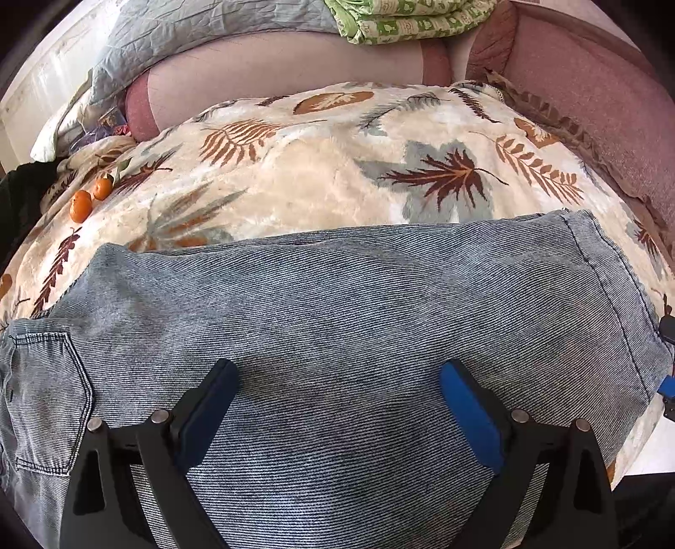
Question: What's the distance between pixel (356, 91) and pixel (482, 120)? (Unit: centimeters) Roughly is fine.
Answer: 23

Question: From this vantage point, how far off is the cream leaf-print plush blanket @ (321, 177)? (Unit: centimeters) Roughly is fine.
Answer: 19

Question: How far is the cream leaf-print plush blanket @ (321, 177) located from pixel (214, 410)? (Unit: centimeters) Roughly is fine.
Answer: 17

